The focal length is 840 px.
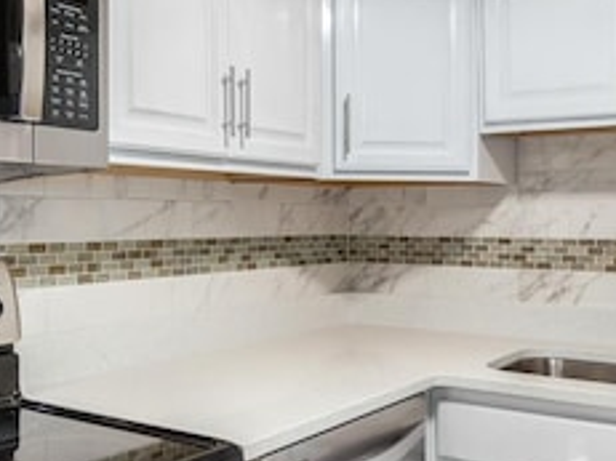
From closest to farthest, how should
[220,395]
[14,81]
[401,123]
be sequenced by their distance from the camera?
[14,81] → [220,395] → [401,123]

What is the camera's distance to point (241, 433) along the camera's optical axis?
147 cm

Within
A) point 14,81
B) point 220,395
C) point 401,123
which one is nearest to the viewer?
point 14,81

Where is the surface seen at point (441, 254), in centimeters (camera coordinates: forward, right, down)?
(269, 43, 7)

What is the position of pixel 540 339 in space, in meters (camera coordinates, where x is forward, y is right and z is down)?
(2.48, 0.69, 0.32)

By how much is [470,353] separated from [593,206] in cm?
56

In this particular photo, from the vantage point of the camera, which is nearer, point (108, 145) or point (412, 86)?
point (108, 145)

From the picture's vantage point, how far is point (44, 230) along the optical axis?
6.04ft

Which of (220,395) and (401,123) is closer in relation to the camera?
(220,395)

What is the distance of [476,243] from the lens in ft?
8.58

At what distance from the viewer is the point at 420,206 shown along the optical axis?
2.73 meters

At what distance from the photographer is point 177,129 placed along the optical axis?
5.72 feet

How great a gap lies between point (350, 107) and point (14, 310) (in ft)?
3.36

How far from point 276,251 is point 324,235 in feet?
0.89

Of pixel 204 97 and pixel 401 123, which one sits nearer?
pixel 204 97

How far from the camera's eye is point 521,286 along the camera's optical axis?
8.30 feet

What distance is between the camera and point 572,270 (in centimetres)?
244

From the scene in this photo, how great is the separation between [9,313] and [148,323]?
0.51 meters

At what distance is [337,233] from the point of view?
113 inches

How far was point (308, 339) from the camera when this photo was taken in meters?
2.55

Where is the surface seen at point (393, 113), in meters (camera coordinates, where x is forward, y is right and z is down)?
(2.28, 0.23, -0.32)

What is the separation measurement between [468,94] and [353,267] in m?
0.82

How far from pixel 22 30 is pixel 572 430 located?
1345mm
